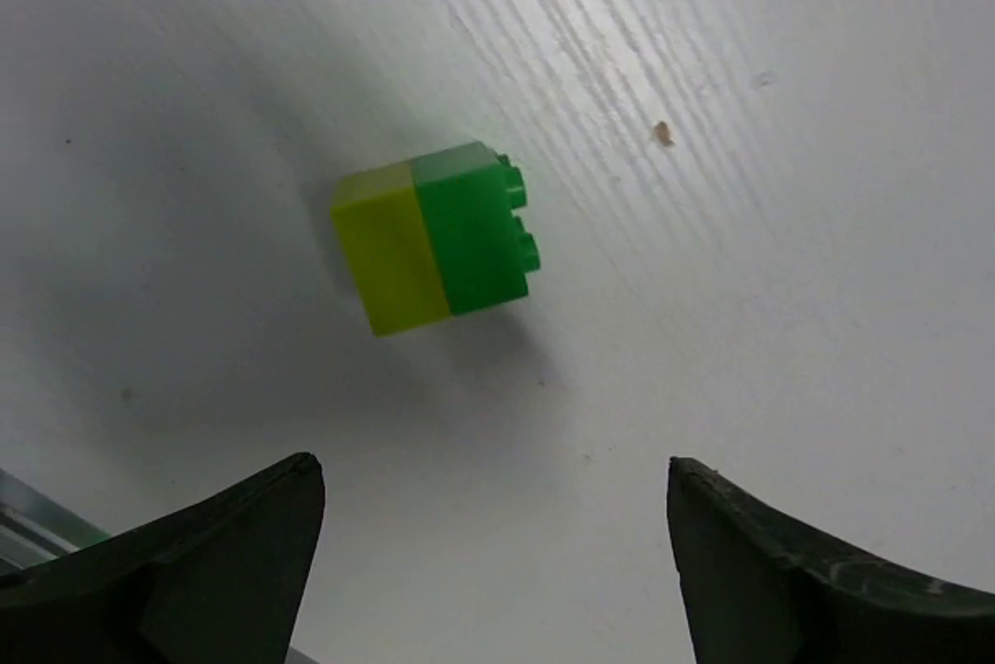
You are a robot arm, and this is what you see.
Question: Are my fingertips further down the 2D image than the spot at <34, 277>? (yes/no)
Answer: Yes.

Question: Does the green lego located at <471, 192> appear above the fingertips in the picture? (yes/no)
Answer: Yes.

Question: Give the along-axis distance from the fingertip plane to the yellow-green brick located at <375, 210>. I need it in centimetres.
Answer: 3.7 cm.

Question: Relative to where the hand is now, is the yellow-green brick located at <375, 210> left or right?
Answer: Left.

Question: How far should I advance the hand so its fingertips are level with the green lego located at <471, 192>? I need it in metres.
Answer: 0.041 m.

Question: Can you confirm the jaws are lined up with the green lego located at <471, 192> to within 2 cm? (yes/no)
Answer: No.

